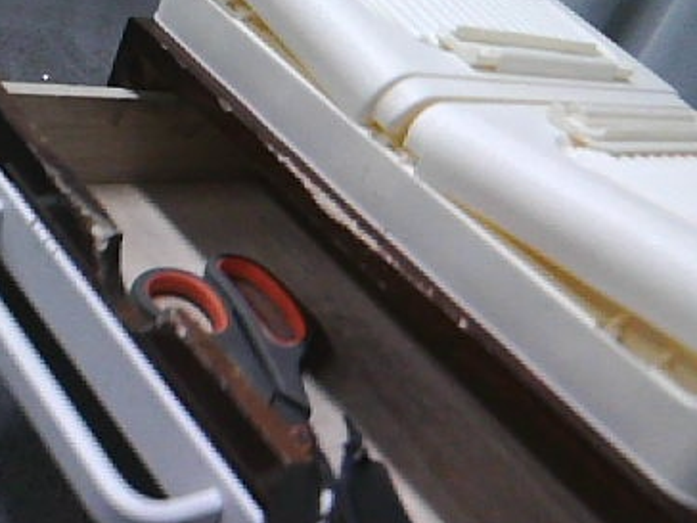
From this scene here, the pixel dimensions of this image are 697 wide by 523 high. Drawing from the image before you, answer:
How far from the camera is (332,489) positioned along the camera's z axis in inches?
4.10

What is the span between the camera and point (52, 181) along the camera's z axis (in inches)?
12.97

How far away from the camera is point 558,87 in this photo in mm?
415

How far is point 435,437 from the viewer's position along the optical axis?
0.368 meters

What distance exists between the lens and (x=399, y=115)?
1.148ft

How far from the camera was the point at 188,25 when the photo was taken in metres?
0.426

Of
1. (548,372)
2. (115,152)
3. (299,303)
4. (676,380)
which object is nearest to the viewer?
(676,380)

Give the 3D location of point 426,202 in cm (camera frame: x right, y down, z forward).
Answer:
(2.8, -2.1, 33.7)

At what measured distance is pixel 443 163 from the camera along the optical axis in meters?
0.332

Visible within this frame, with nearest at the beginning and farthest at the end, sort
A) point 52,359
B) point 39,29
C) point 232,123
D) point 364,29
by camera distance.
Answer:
point 52,359, point 364,29, point 232,123, point 39,29

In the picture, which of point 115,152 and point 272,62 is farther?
point 115,152

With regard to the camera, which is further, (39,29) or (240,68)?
(39,29)

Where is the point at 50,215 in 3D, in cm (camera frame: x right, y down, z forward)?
(-10.6, -1.6, 33.4)

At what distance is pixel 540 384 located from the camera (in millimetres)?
307

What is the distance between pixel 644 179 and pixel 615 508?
0.387 feet

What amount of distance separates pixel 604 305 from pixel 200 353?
128mm

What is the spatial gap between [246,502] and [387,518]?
17.3 cm

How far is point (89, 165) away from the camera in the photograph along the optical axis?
0.458 metres

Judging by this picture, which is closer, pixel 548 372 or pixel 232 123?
pixel 548 372

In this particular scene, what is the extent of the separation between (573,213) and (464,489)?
11.7cm

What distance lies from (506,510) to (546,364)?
0.064 m

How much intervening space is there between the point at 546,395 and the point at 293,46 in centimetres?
17.4

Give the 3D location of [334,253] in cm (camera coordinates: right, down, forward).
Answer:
(-0.6, -0.3, 36.7)
